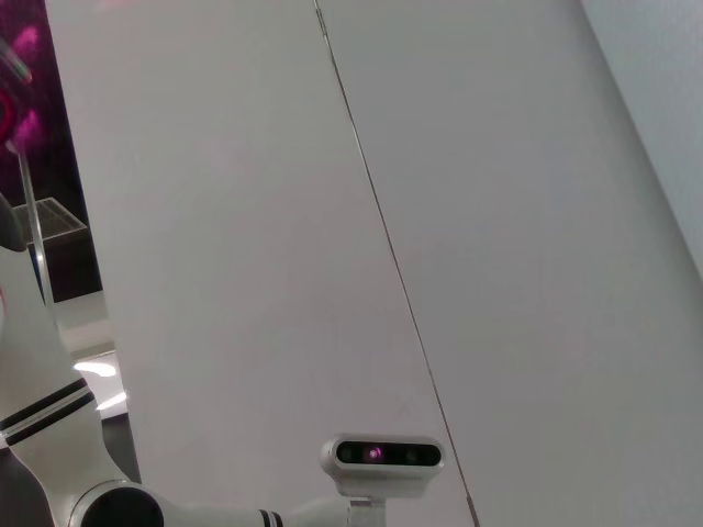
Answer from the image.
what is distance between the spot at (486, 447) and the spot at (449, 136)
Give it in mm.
401 mm
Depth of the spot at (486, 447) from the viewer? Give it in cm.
82.4 cm
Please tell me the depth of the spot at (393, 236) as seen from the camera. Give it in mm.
872 mm
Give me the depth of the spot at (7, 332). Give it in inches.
19.9 in
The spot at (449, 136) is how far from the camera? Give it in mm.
882 mm
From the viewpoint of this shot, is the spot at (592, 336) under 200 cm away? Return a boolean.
True
